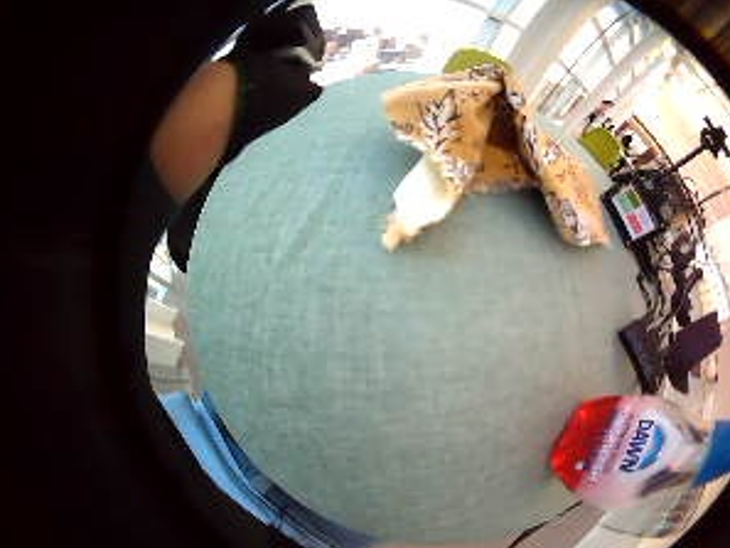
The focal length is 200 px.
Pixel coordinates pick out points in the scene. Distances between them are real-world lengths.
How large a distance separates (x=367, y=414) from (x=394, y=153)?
0.778 feet

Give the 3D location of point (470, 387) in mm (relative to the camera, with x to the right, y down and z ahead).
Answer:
(68, 81, 113)

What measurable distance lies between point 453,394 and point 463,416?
2.0 centimetres

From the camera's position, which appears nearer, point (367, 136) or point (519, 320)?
point (519, 320)

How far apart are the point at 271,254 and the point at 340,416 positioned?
0.13 m

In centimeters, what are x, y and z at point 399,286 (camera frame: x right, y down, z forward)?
(2.4, 0.9, 14.3)

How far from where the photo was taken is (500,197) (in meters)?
0.17

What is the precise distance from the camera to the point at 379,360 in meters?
0.13

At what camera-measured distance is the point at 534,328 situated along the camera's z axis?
0.12 meters

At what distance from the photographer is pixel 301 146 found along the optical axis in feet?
0.69

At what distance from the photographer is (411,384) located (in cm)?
11.8

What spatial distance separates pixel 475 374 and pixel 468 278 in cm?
7.5

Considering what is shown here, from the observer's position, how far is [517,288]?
0.14 meters

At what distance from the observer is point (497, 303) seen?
0.13m

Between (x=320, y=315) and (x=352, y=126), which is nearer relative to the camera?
(x=320, y=315)

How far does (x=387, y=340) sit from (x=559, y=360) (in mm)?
156

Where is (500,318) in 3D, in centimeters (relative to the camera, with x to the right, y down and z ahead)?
(10.2, 3.5, 12.8)

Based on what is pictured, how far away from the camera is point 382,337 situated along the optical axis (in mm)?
131

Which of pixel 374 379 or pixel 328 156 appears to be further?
pixel 328 156

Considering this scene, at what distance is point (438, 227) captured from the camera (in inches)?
6.29

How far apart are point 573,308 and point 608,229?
0.734ft
